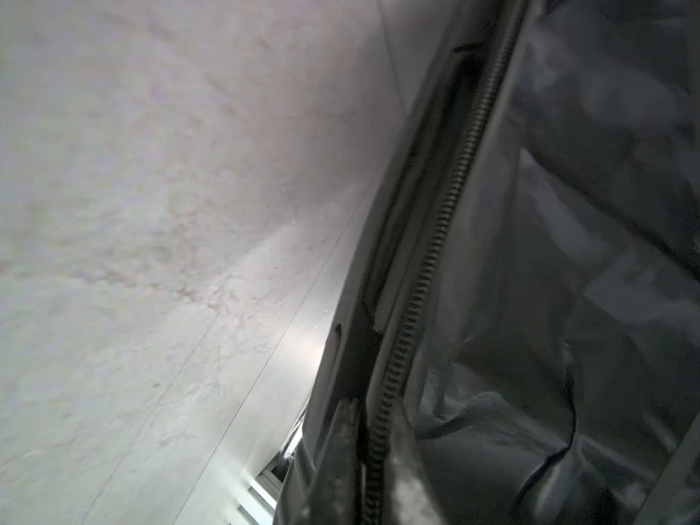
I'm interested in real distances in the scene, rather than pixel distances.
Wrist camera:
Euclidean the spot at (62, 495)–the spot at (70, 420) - 0.046 meters
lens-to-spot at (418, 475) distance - 0.068 meters
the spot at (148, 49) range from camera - 0.072 meters
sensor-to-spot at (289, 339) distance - 0.253 meters
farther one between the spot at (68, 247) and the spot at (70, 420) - The spot at (70, 420)
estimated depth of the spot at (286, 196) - 0.144 meters
